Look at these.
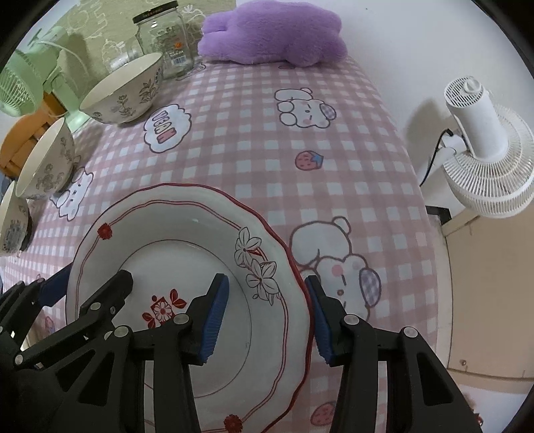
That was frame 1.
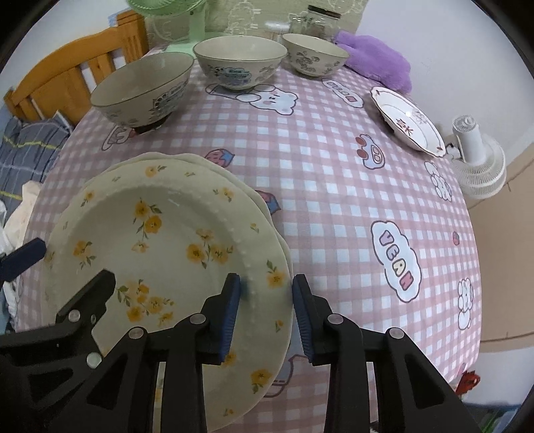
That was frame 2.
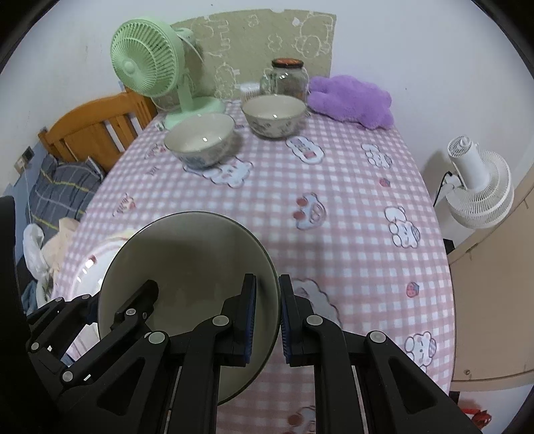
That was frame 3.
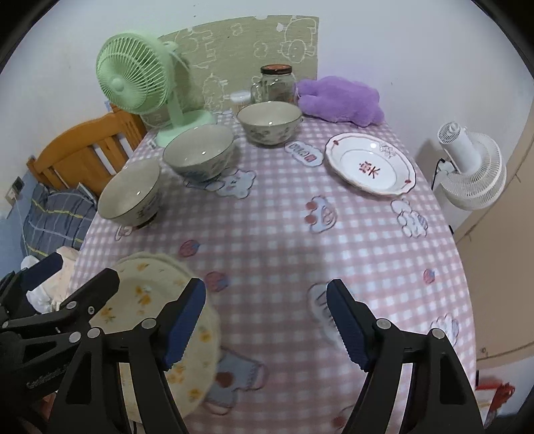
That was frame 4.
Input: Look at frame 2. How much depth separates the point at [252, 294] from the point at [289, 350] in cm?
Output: 2.7 centimeters.
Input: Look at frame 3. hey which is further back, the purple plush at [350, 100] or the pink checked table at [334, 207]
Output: The purple plush.
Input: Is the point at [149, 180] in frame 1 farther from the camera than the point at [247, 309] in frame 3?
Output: Yes.
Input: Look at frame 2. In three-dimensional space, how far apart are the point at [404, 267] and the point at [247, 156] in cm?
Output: 20.6 centimeters.
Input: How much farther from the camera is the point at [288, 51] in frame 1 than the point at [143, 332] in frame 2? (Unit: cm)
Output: 14.8 centimeters.
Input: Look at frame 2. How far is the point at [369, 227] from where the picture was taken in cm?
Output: 19.3 centimeters.
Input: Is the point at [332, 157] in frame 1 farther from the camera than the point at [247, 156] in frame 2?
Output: No.
